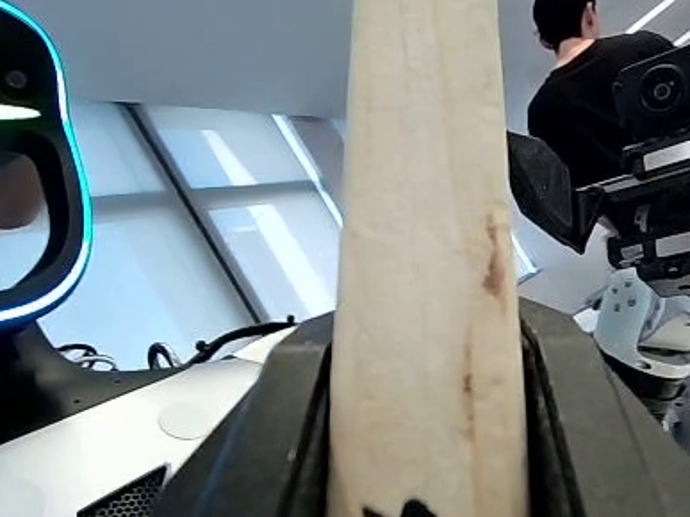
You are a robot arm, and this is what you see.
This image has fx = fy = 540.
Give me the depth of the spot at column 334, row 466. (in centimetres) The depth is 6.3 centimetres.
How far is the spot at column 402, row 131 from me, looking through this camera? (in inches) About 3.1 inches from the camera.
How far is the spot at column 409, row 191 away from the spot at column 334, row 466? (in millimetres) About 37 millimetres apart.
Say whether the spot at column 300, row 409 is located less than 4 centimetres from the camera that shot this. No
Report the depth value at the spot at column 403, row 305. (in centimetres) The spot at column 403, row 305 sits about 6.9 centimetres away.
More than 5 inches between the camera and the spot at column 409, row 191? No
